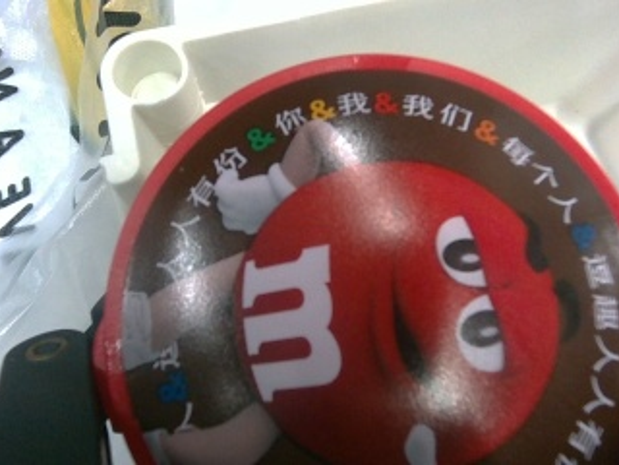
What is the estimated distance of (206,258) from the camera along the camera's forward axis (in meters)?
0.044

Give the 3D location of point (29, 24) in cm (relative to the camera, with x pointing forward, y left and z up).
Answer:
(17.6, 11.9, 8.8)

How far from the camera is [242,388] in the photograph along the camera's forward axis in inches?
1.65

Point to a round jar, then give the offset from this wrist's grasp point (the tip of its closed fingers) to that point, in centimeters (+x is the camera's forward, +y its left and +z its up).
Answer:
(382,270), offset (-6.9, 0.1, 0.5)

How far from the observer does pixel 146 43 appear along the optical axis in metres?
0.095

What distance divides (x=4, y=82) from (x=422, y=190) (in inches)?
7.90

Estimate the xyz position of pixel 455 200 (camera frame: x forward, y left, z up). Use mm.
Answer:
(45, -16, 3)

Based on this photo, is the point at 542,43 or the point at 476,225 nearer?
the point at 476,225

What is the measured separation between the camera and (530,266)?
4.4 cm

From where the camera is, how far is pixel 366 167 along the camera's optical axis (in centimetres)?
4.6

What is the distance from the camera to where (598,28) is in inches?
5.38

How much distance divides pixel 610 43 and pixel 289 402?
0.566ft

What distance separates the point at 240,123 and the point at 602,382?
0.153ft

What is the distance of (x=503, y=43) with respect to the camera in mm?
130

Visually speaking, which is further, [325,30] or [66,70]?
[66,70]

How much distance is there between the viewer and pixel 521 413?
4.1 centimetres

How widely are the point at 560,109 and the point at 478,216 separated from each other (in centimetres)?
17.2

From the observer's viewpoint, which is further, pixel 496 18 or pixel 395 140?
pixel 496 18
